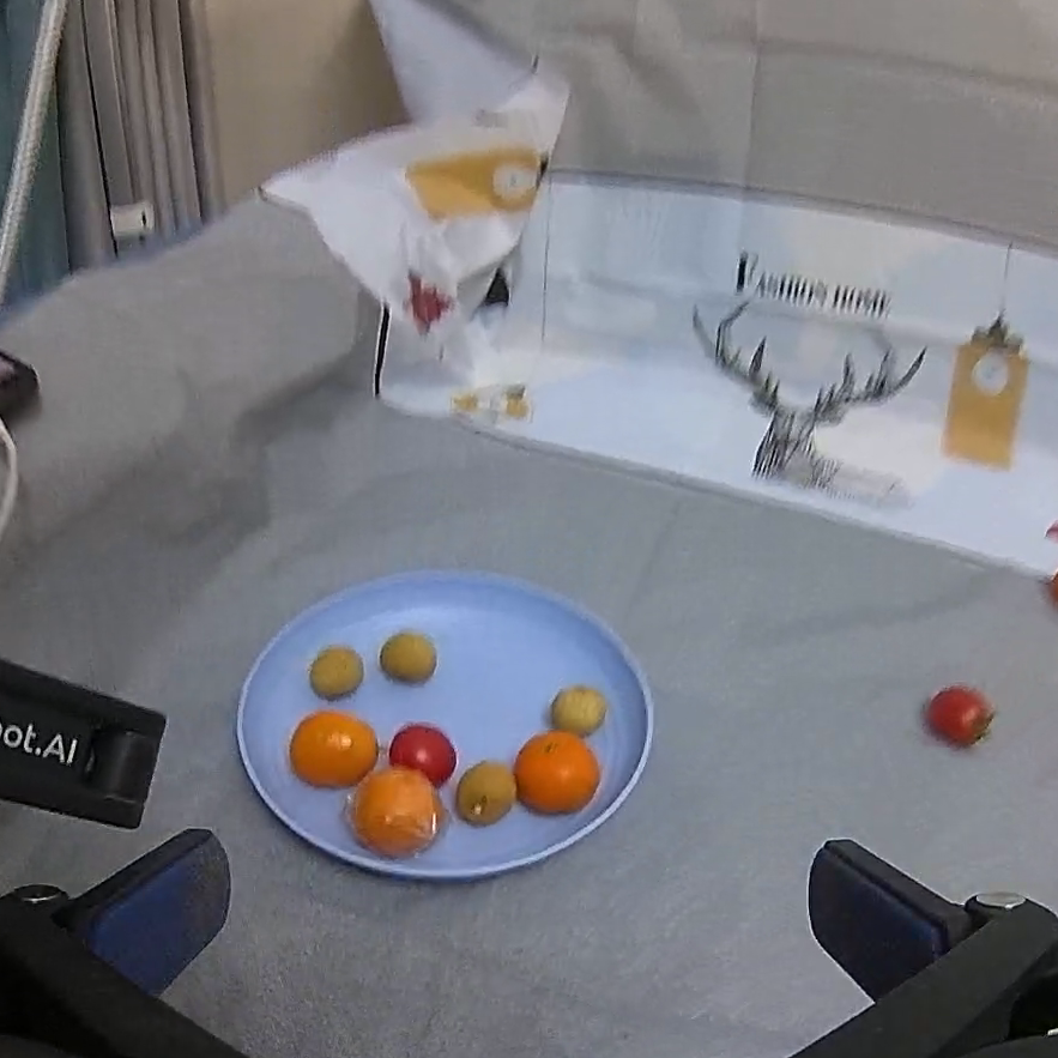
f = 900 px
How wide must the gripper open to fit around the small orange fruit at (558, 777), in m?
0.036 m
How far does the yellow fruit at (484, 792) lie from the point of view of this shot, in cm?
37.3 cm
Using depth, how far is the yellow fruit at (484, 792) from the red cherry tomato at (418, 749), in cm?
3.6 cm
